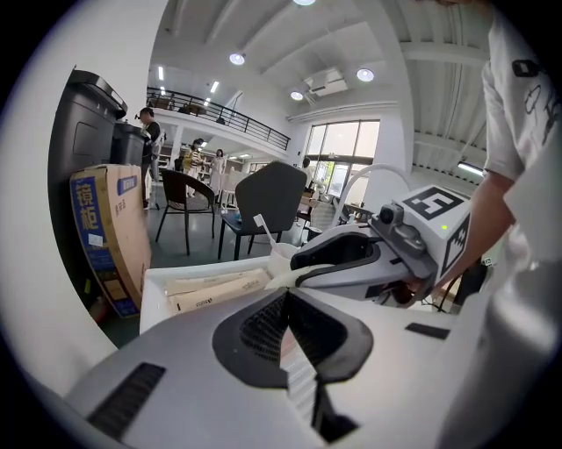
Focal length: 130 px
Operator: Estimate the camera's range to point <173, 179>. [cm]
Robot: 81.9
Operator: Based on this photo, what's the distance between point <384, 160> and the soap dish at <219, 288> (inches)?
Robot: 199.9
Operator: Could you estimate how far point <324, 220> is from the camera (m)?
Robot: 1.918
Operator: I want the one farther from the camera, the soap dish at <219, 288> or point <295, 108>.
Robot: point <295, 108>
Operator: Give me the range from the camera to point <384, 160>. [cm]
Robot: 338.7
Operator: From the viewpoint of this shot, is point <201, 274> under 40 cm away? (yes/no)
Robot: Yes
